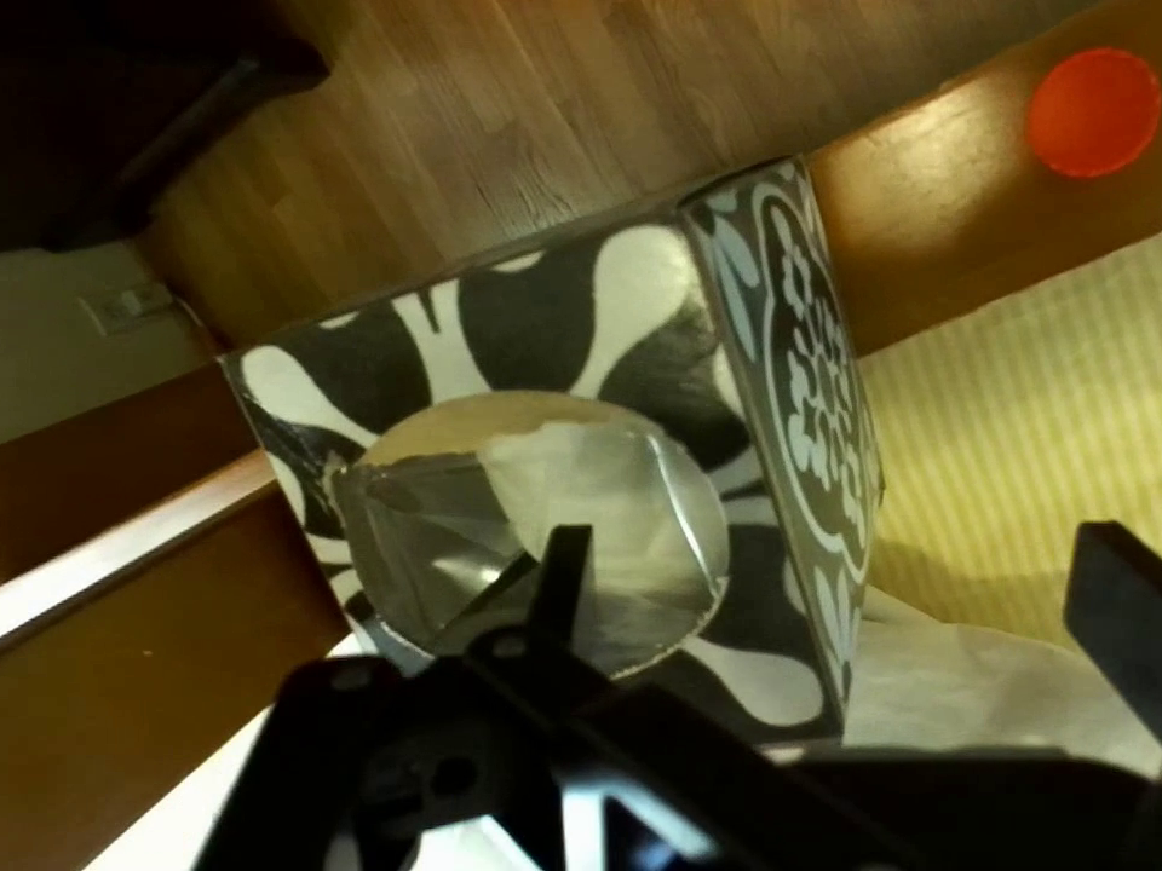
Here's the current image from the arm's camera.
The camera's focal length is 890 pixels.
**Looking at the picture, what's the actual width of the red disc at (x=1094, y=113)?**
3.2 cm

